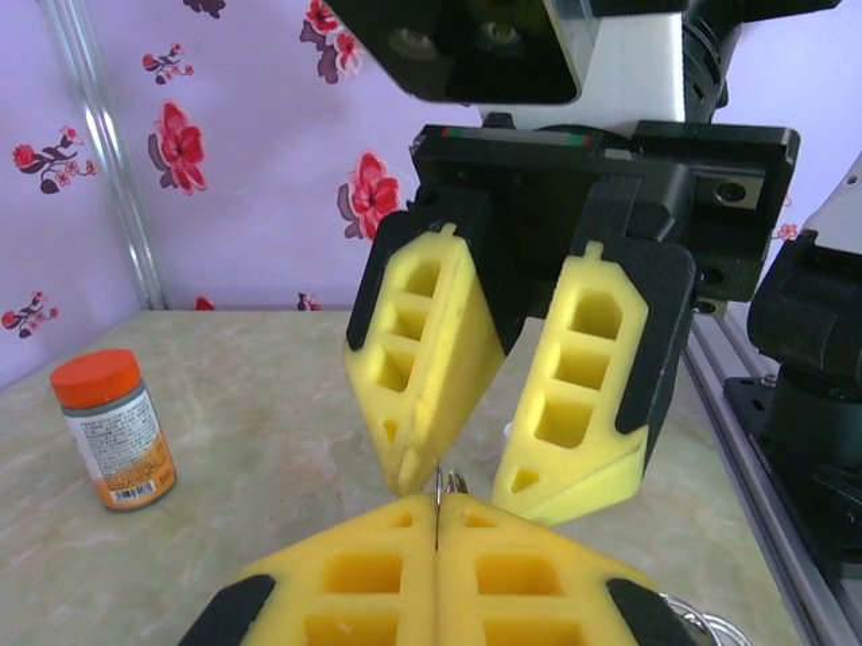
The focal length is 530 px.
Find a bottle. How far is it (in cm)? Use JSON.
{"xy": [100, 389], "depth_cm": 34.5}
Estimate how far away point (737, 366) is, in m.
0.490
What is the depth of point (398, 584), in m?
0.071
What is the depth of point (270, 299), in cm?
78.9
